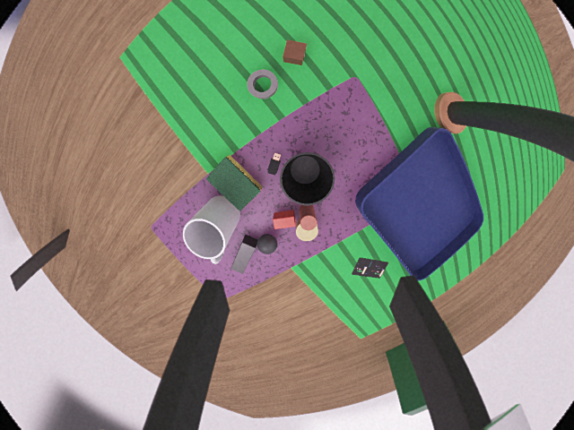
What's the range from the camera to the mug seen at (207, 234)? About 407mm.
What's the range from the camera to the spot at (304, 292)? About 1504mm.
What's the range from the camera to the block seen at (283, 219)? About 401mm.
